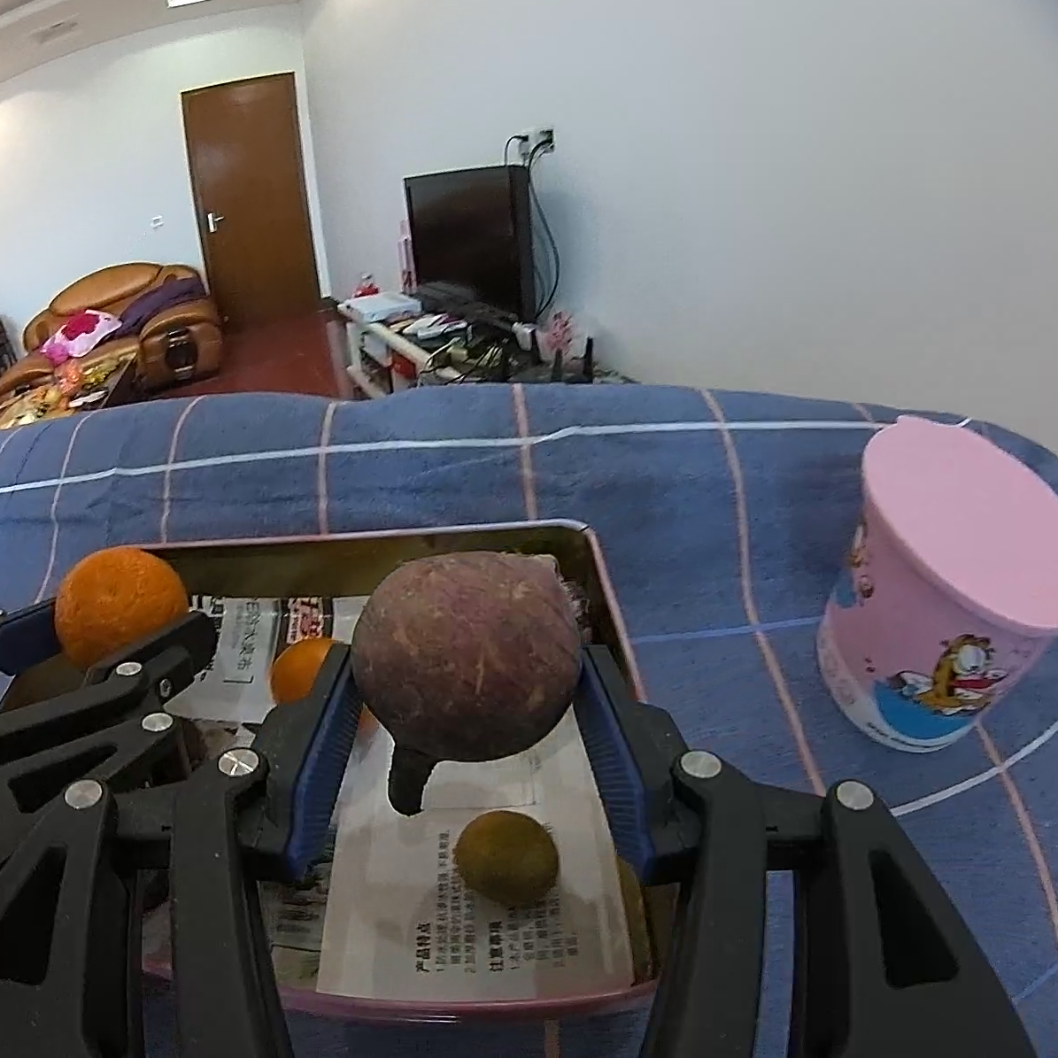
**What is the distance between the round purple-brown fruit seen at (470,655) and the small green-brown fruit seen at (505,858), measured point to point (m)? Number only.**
0.067

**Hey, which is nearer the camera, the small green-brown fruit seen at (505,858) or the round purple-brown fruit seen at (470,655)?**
round purple-brown fruit

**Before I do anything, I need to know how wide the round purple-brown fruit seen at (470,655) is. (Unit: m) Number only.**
0.042

